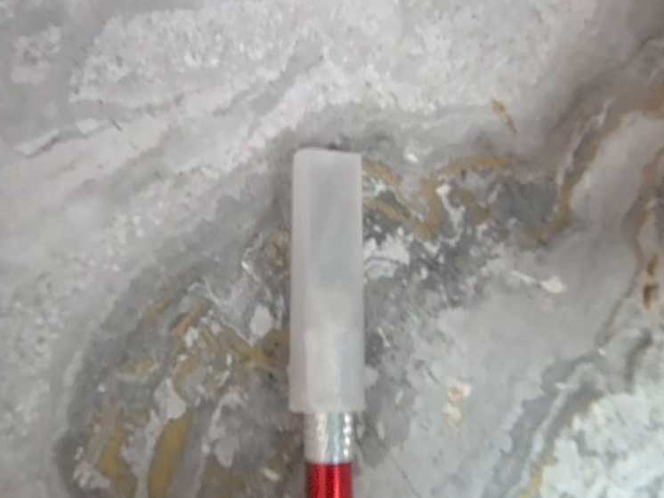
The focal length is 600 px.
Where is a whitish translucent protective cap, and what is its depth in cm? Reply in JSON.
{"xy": [327, 386], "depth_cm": 9.8}
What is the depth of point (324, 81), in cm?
11.0
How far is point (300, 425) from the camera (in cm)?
10.2
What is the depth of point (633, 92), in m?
0.113
